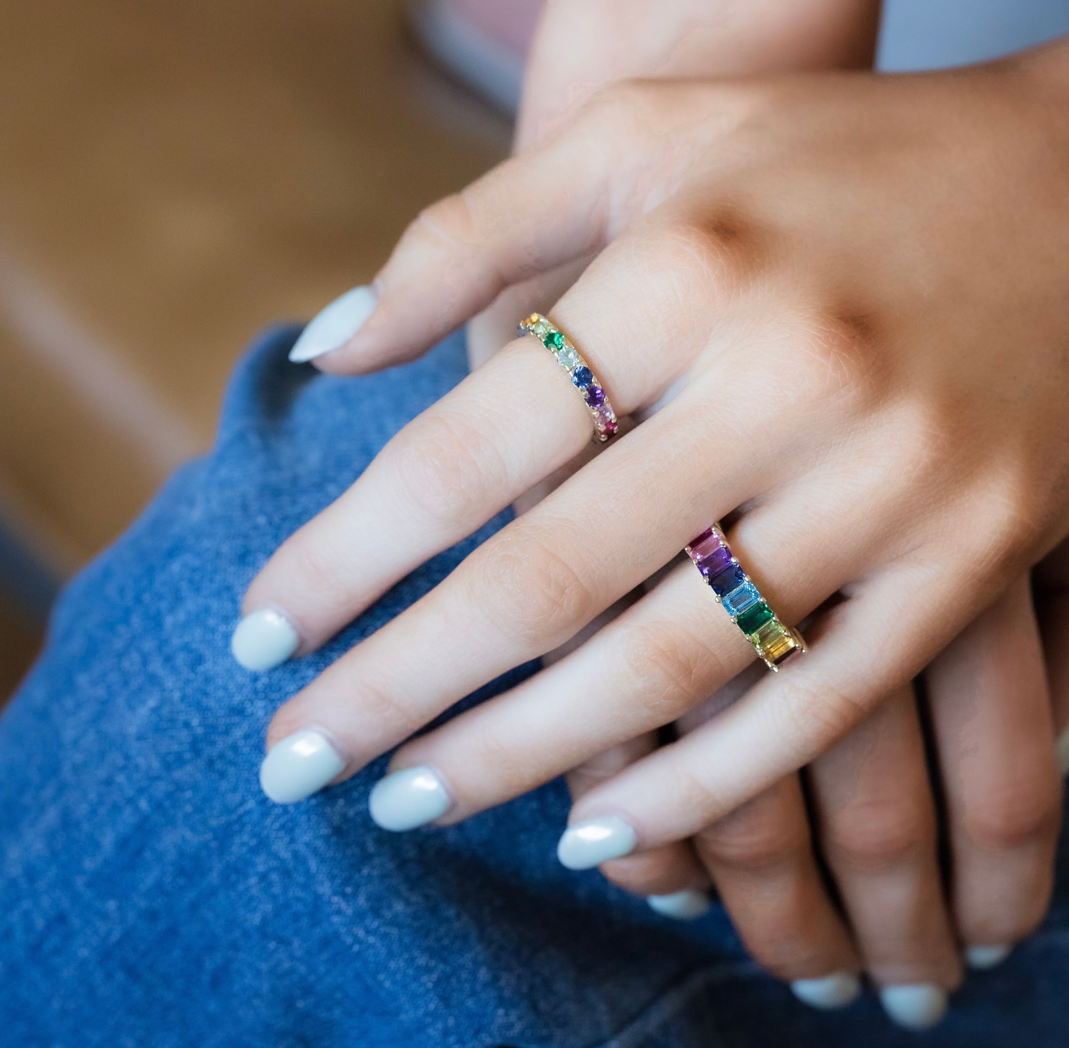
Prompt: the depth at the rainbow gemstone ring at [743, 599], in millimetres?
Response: about 199mm

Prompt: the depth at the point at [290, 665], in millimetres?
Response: about 212mm

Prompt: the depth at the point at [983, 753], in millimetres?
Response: about 223mm

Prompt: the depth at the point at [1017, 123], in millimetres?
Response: about 223mm

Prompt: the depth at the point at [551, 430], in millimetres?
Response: about 199mm

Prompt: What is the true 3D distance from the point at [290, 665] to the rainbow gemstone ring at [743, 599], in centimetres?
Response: about 6.4cm

